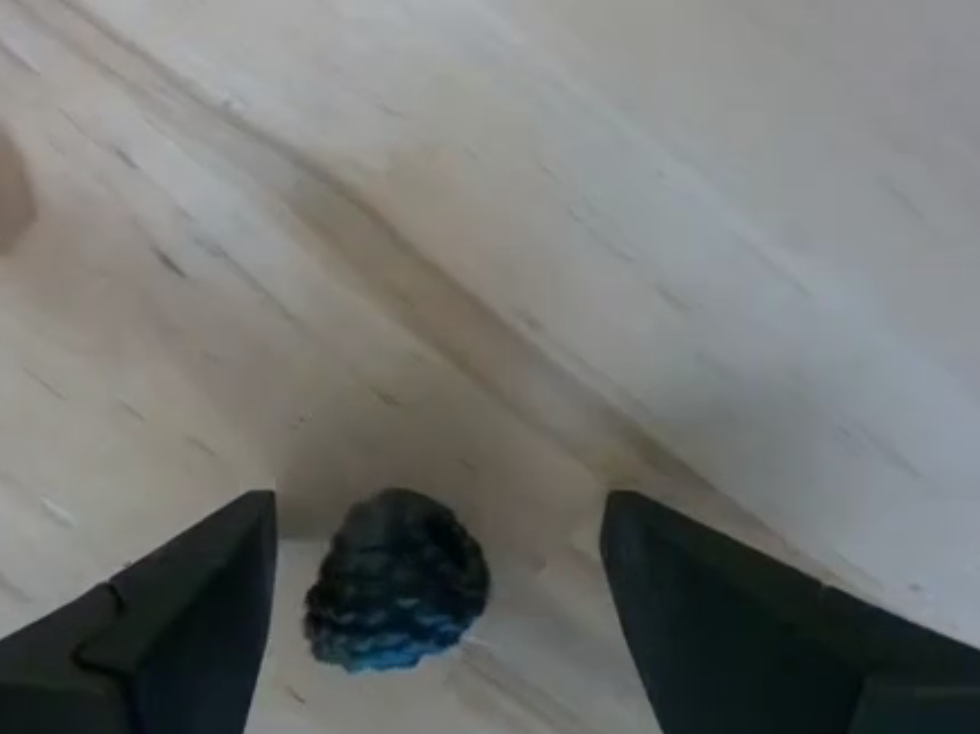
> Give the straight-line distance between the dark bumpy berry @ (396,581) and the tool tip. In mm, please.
about 20 millimeters
